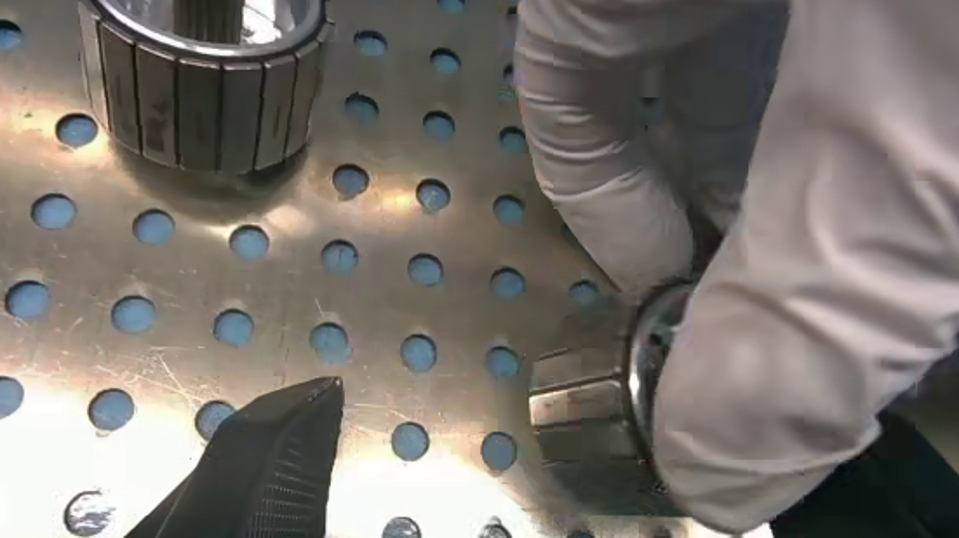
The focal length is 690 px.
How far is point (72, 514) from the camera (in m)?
0.110
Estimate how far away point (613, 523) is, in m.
0.133
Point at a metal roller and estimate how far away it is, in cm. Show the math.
Location: (204, 25)
Endpoints: (82, 44), (324, 44)
Size in the image = 324 - 82 = 242 px
True size ≈ 4.1 cm
Distance from the camera = focal length * true size / size in the image = 690 * 4.1 / 242 = 11.7 cm
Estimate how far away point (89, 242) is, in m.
0.127
